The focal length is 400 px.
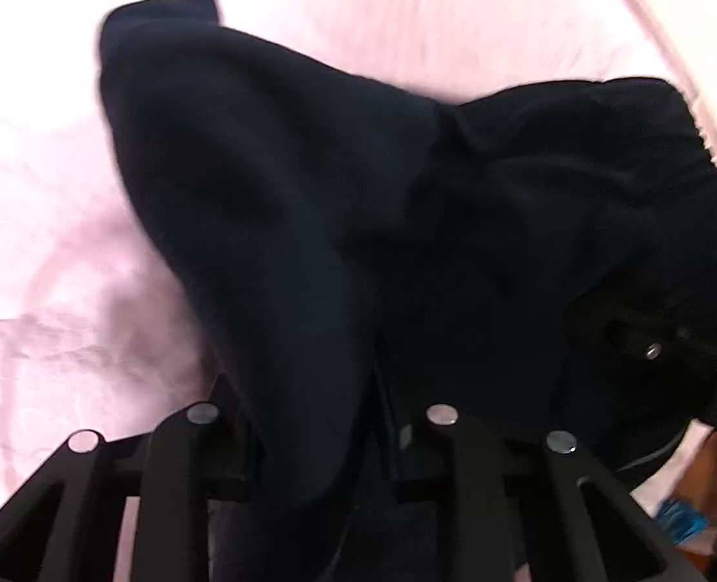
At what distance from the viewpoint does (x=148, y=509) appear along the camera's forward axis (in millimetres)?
53

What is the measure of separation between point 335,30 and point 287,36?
28 millimetres

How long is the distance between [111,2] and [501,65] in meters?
0.24

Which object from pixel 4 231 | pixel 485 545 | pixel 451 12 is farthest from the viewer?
pixel 451 12

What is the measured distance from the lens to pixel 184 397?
0.518 feet

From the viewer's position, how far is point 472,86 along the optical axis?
209 mm

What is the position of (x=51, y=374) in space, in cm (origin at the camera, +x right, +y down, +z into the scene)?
(-13.5, 4.3, 13.9)

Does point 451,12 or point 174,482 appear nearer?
point 174,482

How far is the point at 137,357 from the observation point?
0.506ft

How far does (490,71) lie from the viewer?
216 millimetres

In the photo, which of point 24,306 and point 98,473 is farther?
point 24,306

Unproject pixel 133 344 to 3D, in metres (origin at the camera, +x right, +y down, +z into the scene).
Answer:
(-0.096, 0.026, 0.154)

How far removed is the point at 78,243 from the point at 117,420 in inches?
3.16

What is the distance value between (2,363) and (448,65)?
28.7 cm

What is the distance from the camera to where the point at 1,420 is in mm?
129

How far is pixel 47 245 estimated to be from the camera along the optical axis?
137 mm

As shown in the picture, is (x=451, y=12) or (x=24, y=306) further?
(x=451, y=12)

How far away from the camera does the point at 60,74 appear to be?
13.3 centimetres

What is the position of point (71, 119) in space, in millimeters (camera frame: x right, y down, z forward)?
(-132, -76, 137)

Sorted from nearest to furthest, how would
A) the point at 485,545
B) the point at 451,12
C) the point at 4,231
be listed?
the point at 485,545 → the point at 4,231 → the point at 451,12

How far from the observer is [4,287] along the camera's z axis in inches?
5.10

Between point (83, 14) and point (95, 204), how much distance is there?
4.42 inches

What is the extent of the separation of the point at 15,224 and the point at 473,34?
0.29 m
